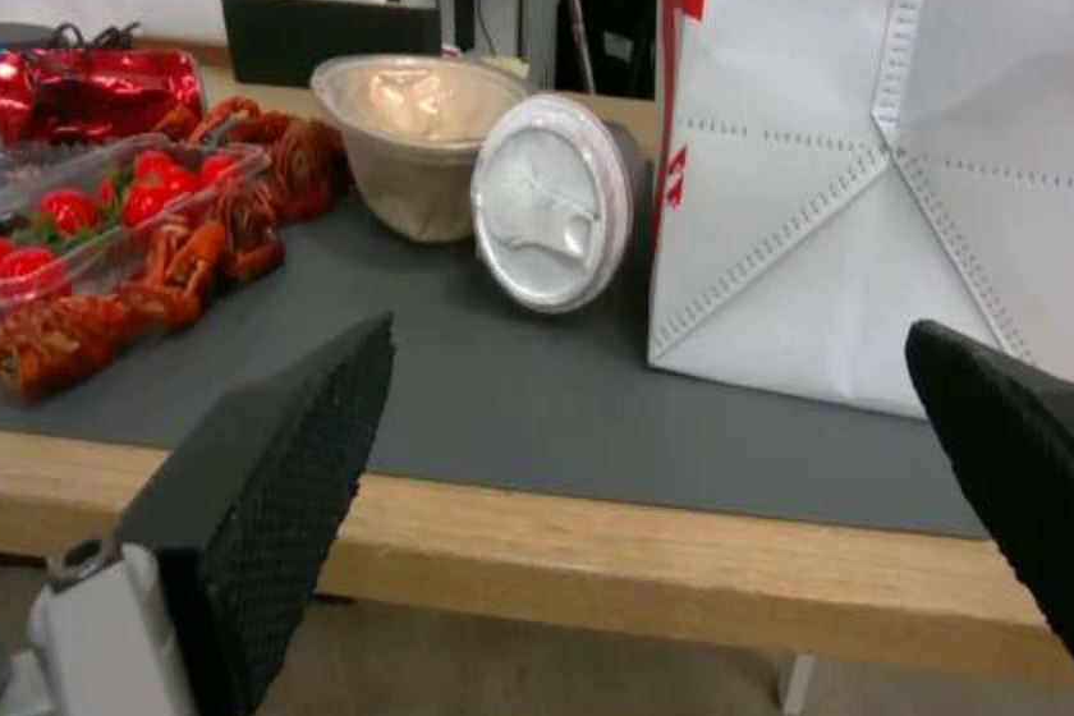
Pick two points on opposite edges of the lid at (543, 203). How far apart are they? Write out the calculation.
Real size ≈ 8.4 cm
Endpoints: (474, 211), (631, 194)
Apparent size = √((631 − 474)² + (211 − 194)²) = 158 px
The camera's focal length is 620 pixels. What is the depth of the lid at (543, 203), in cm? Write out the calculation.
Depth = focal length × real size / apparent size = 620 × 8.4 / 158 = 33.0 cm
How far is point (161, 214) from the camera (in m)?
0.335
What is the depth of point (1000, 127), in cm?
25.9
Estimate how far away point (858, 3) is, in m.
0.258
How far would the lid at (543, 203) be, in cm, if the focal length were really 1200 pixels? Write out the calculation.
Depth = focal length × real size / apparent size = 1200 × 8.4 / 158 = 63.8 cm
